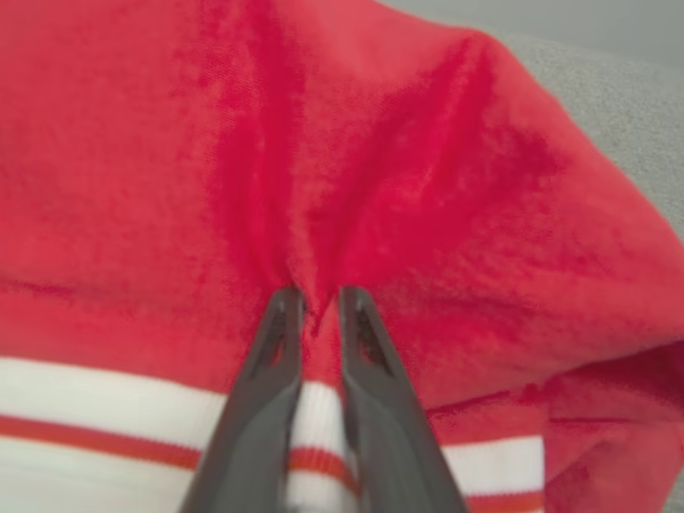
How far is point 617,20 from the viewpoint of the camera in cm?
53.8

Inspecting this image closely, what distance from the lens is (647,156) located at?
245mm

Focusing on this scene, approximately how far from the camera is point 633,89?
0.942 feet

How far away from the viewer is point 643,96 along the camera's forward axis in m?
0.284

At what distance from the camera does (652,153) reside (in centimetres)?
24.8

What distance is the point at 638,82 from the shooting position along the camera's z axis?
11.52 inches

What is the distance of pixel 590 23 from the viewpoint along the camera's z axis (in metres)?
0.547

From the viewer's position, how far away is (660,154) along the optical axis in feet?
0.811
